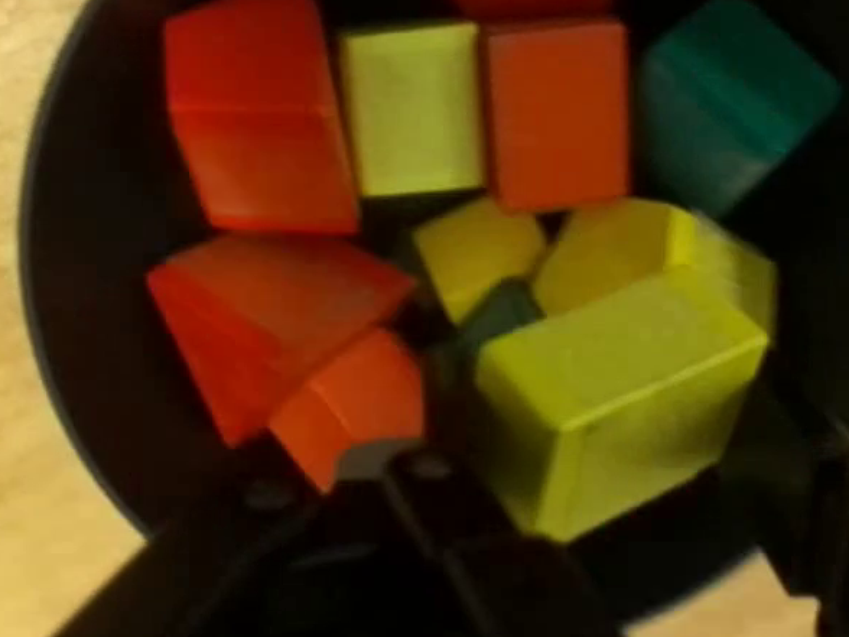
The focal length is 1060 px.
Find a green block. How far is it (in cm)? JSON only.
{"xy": [737, 98], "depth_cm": 20.7}
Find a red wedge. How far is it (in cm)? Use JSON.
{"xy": [267, 308], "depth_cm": 21.9}
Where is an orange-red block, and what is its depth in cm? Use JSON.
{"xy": [361, 396], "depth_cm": 21.5}
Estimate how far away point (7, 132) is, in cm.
25.4
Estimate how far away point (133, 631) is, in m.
0.095
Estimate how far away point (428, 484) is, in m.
0.121
